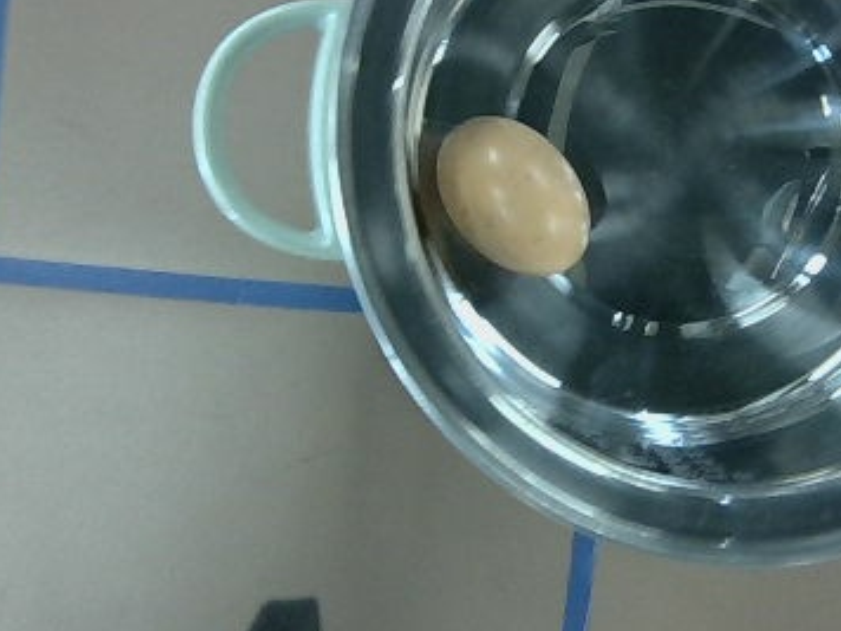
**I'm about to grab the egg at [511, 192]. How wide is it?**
Maybe 58 millimetres.

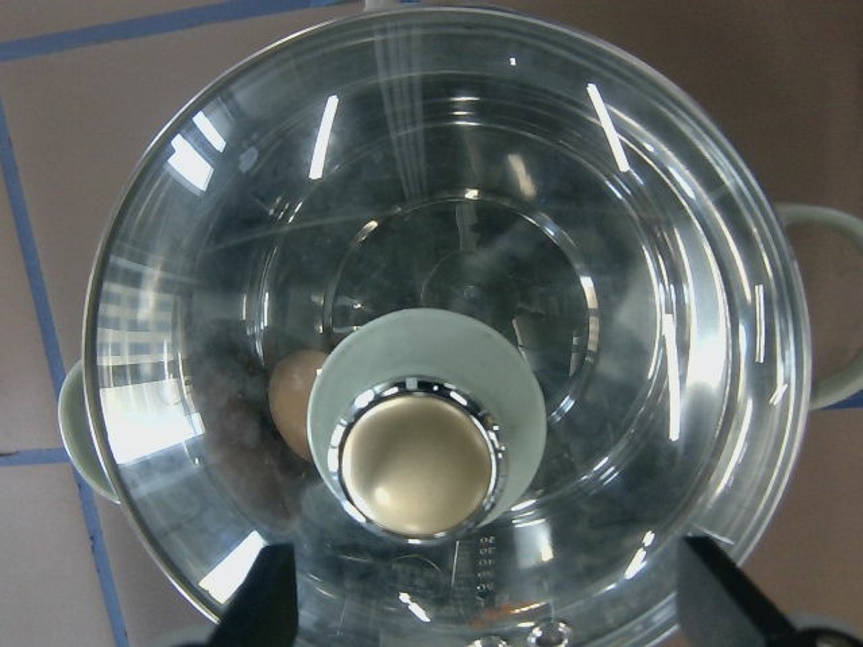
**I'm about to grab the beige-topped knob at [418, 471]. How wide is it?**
Maybe 36 millimetres.

